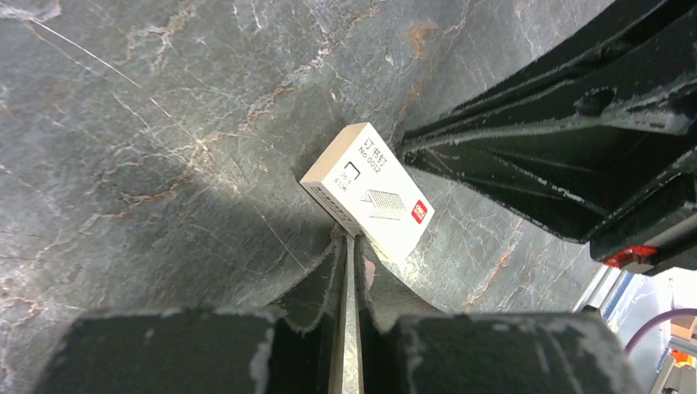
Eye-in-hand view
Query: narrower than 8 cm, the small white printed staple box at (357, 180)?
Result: Yes
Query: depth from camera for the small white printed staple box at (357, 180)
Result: It's 13.3 cm away.
